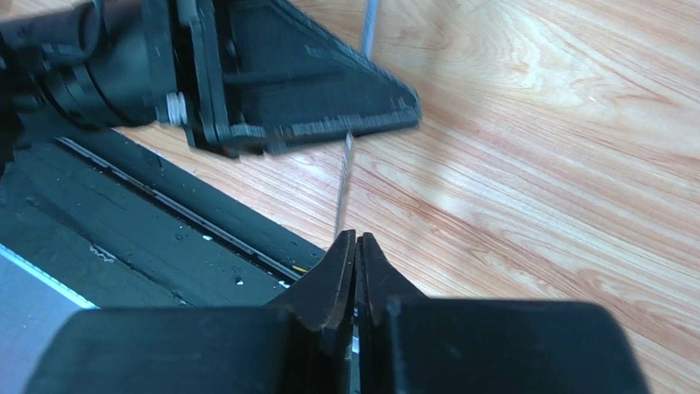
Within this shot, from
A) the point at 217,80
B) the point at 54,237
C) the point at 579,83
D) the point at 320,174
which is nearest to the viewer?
the point at 217,80

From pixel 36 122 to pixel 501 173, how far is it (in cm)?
25.6

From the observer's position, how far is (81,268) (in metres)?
0.34

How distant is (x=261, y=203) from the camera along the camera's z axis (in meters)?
0.29

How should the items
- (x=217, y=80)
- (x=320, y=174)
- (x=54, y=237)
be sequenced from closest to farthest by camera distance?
1. (x=217, y=80)
2. (x=320, y=174)
3. (x=54, y=237)

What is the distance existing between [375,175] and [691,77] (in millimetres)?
191

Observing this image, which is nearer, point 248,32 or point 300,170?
point 248,32

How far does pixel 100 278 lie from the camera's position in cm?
33.6

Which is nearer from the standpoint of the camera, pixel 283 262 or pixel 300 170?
pixel 300 170

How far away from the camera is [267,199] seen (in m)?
0.29

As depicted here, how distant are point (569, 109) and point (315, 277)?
0.679 ft

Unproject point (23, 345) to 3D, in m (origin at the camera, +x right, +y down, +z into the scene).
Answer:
(-0.324, 0.148, 0.379)

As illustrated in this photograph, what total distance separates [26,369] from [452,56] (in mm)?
492

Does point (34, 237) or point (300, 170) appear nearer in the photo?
point (300, 170)

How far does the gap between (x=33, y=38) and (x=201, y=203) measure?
17.7 centimetres

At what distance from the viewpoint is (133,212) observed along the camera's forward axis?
0.32 metres

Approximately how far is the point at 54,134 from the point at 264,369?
0.710ft

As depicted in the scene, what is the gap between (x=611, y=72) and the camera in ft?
0.71

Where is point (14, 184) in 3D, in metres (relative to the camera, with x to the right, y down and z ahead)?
(-0.304, -0.012, 0.345)

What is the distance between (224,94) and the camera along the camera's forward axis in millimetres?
146

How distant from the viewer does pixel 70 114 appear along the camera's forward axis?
0.585 feet

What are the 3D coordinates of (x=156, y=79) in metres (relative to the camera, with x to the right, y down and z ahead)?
(-0.074, -0.045, 0.145)

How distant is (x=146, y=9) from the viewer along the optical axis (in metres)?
0.15
